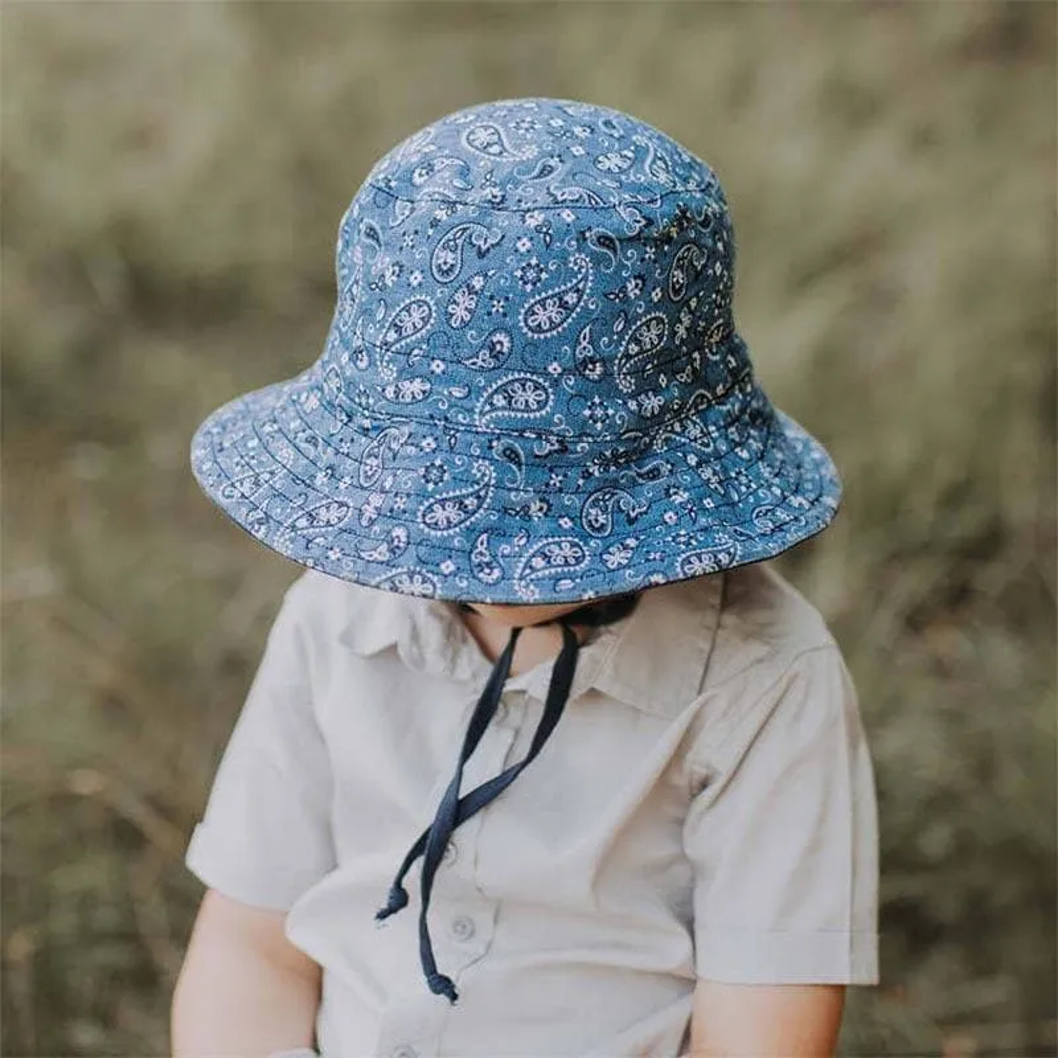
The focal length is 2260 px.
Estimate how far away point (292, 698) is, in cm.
115.5
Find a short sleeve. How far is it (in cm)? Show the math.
Location: (787, 833)
Endpoints: (779, 981), (800, 653)
Size in the image = sqrt((800 - 779)**2 + (981 - 653)**2) = 329 px
Physical size ~ 15.5 cm
Depth = focal length * physical size / size in the image = 2260 * 15.5 / 329 = 106.5 cm
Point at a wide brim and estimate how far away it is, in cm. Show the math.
Location: (508, 497)
Endpoints: (201, 487), (836, 508)
Size in the image = sqrt((836 - 201)**2 + (508 - 487)**2) = 635 px
Physical size ~ 27.0 cm
Depth = focal length * physical size / size in the image = 2260 * 27.0 / 635 = 96.1 cm
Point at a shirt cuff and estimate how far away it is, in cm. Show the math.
Location: (787, 956)
Endpoints: (694, 955), (877, 958)
Size in the image = sqrt((877 - 694)**2 + (958 - 955)**2) = 183 px
Physical size ~ 8.6 cm
Depth = focal length * physical size / size in the image = 2260 * 8.6 / 183 = 106.2 cm
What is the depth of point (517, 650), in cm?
111.4
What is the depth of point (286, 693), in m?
1.154
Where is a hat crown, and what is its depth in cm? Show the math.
Location: (534, 278)
Endpoints: (340, 286), (729, 274)
Size in the image = sqrt((729 - 340)**2 + (286 - 274)**2) = 389 px
Physical size ~ 16.4 cm
Depth = focal length * physical size / size in the image = 2260 * 16.4 / 389 = 95.3 cm
